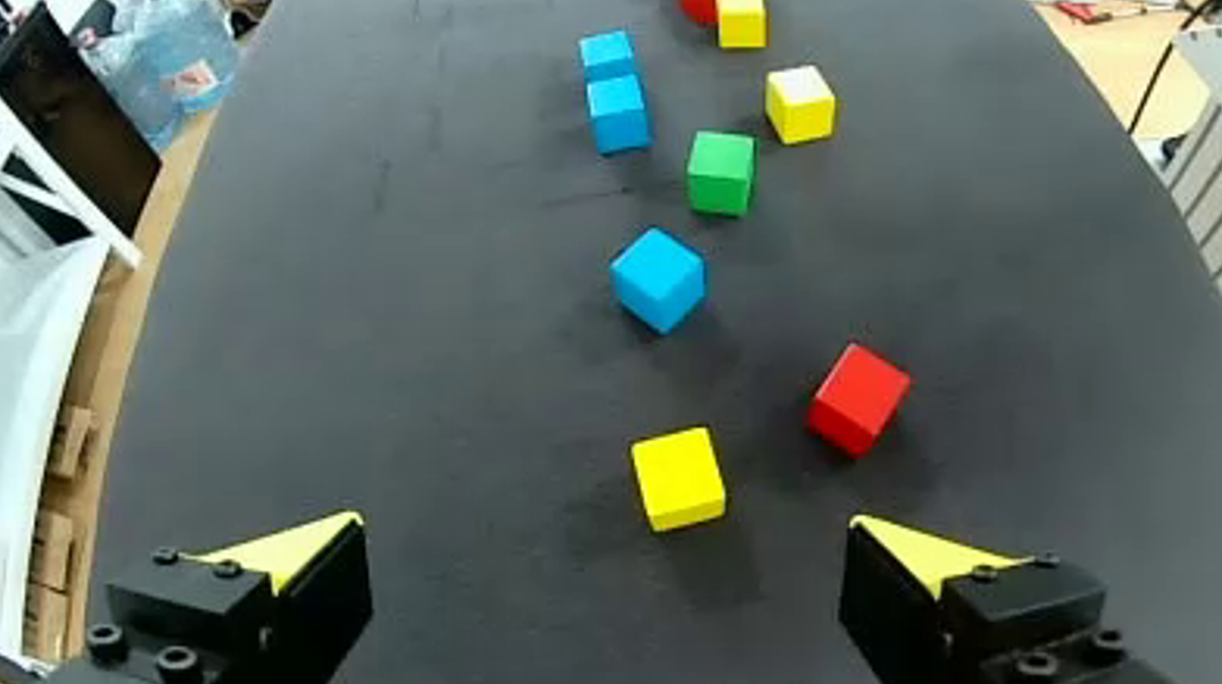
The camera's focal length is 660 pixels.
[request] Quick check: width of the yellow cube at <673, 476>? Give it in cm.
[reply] 3.1cm
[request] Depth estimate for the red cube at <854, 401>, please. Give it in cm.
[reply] 24.6cm
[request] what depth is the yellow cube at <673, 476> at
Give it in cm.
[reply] 24.3cm
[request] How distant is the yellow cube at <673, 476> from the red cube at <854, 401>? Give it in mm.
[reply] 78mm
